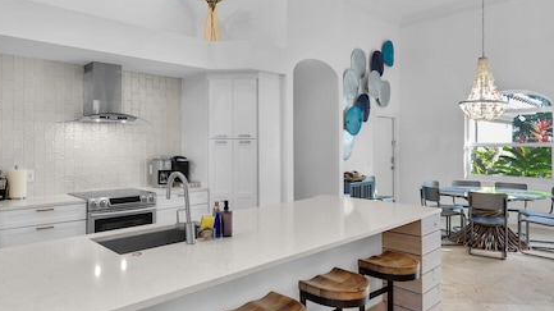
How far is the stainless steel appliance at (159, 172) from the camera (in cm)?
465.2
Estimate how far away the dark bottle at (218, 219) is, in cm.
210.2
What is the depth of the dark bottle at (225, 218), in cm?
210.0
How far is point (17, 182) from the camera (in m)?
3.588
